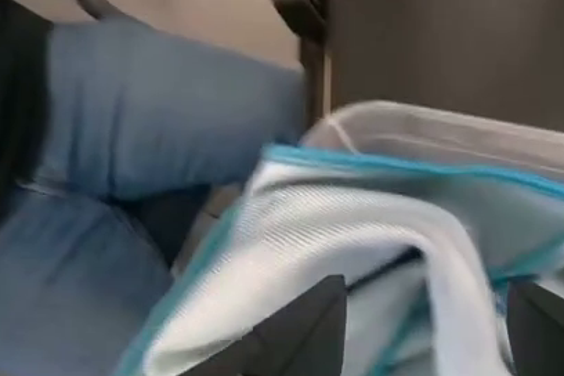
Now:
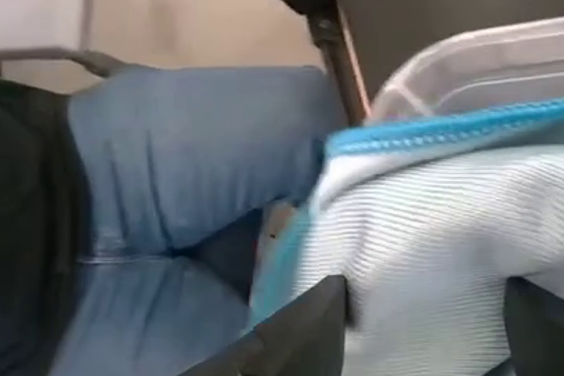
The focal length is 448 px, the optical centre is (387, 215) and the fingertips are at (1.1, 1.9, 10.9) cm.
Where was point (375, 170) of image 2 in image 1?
[291, 178]
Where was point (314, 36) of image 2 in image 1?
[299, 54]
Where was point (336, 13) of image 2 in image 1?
[323, 42]
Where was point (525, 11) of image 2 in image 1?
[452, 100]
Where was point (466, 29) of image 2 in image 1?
[398, 99]
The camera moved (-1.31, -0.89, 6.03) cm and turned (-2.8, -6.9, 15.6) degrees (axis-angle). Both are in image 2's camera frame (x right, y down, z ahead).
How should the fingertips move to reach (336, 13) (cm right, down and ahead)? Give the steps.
Match in image 1: (323, 42)
Lens distortion: small
Without the rotation = (323, 42) rotated by (2.8, 6.9, -15.6) degrees = (329, 36)
Parallax in y = 36 − 13 = 23 px
Pixels from centre = 36 − 215 = -179 px
Depth = (focal length × move down − pixels from centre × move ahead) / parallax = (448 × (-0.89) − (-179) × 6.03) / 23 = (-398.72 − (-1079.37)) / 23 = 680.65 / 23 = 29.6 cm
Right of the camera ≈ -3.4 cm
Down from the camera ≈ -13.5 cm
From the fingertips = (right, down, depth) − fingertips = (-3.4, -13.5, 29.6) − (1.1, 1.9, 10.9) = (-4.5, -15.4, 18.7) cm
Would closing now pinch that exact spot? no
